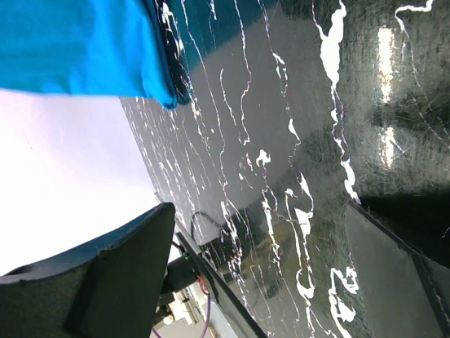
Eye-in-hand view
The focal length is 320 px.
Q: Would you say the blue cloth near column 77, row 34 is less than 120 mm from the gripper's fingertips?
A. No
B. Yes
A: A
